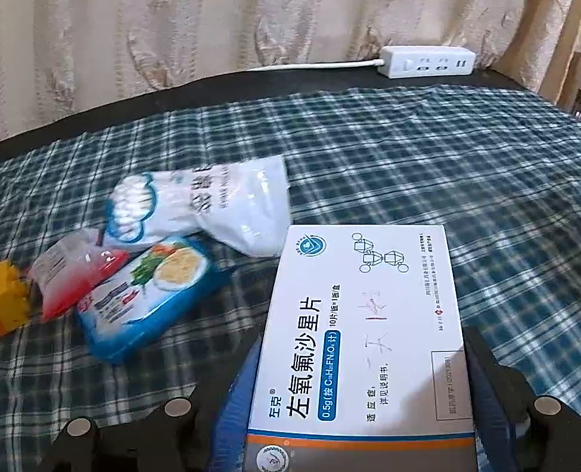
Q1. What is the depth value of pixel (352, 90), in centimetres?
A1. 44.4 centimetres

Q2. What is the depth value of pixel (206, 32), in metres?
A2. 0.418 metres

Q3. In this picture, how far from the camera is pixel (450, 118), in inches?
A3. 15.6 inches

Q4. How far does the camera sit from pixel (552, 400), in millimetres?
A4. 64 millimetres

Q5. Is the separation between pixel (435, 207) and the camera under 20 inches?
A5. Yes

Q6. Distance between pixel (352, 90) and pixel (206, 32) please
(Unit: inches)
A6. 8.2 inches

